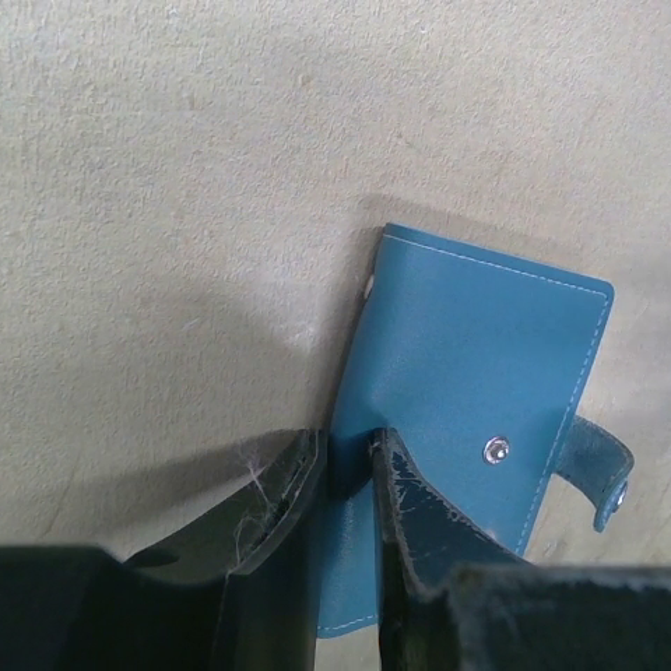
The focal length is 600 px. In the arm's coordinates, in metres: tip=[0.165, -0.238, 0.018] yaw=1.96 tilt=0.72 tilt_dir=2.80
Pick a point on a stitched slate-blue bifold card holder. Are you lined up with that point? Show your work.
Stitched slate-blue bifold card holder: pixel (481, 320)
Spot straight below the gripper: (349, 442)
Error right in the image ~ 0.034 m
Error up in the image ~ 0.027 m
Image right, in the arm's axes = (cos(yaw), sin(yaw)) = (cos(1.96), sin(1.96)) = (-0.379, 0.925)
Image up, in the arm's axes = (-sin(yaw), cos(yaw)) = (-0.925, -0.379)
Move = error right * image right + error up * image up = 0.034 * (-0.379, 0.925) + 0.027 * (-0.925, -0.379) = (-0.038, 0.021) m
Target = tip + move = (0.165, -0.238) + (-0.038, 0.021) = (0.127, -0.217) m
Length of the move = sqrt((-0.038)**2 + 0.021**2) = 0.043 m
Lined up (within 0.02 m)? 0.043 >= 0.02, so no
